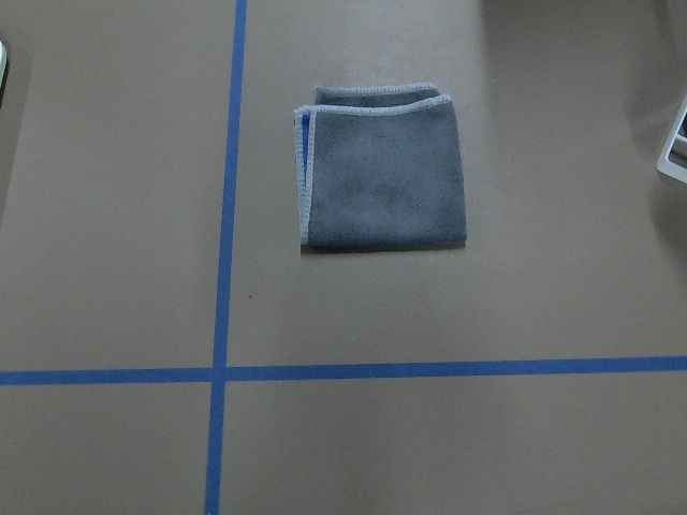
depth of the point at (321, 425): 356 mm
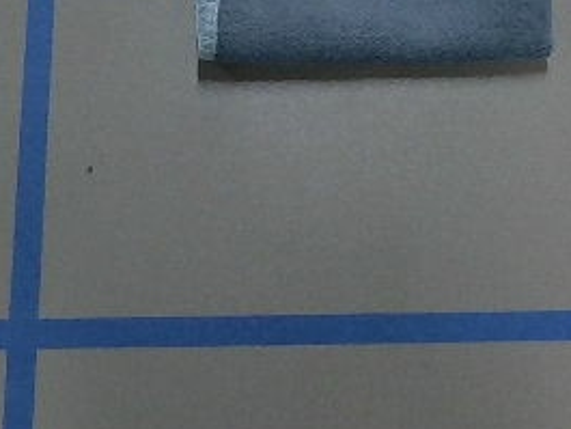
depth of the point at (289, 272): 349 mm
